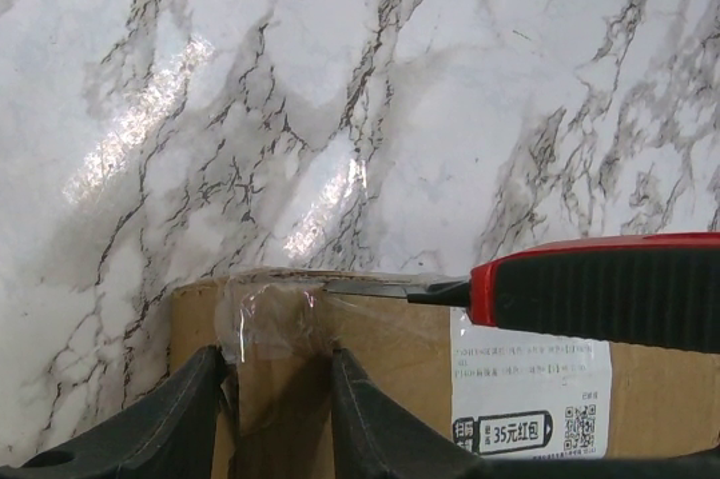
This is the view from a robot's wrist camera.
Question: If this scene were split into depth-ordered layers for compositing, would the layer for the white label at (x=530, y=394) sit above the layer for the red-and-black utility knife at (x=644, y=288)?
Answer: No.

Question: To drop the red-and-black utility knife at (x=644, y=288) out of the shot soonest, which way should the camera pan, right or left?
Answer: Left.

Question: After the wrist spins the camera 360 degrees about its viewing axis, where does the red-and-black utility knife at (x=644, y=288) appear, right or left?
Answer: Right.

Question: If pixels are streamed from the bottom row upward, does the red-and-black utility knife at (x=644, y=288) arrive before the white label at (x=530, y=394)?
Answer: No.

